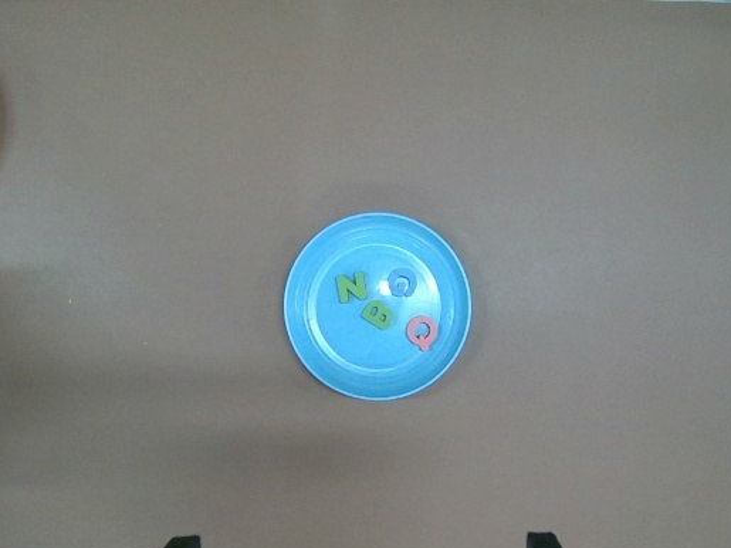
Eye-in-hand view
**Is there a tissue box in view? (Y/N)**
N

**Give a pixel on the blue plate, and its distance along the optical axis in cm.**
328,355, 59.9 centimetres

